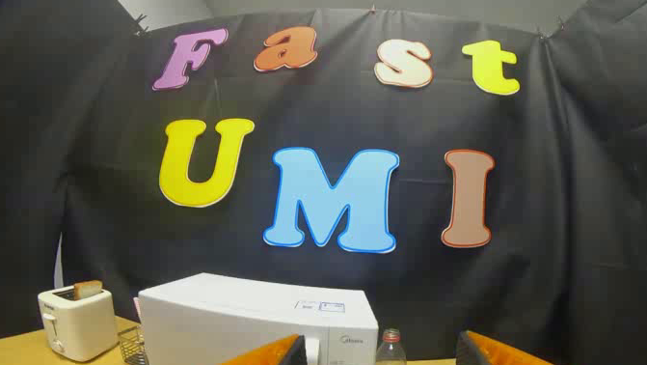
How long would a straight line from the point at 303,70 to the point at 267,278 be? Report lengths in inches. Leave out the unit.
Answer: 28.8
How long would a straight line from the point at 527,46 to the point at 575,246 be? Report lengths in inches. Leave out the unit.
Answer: 31.4
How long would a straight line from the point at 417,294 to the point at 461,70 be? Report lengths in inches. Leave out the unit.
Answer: 30.9
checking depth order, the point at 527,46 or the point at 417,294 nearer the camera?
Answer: point at 417,294
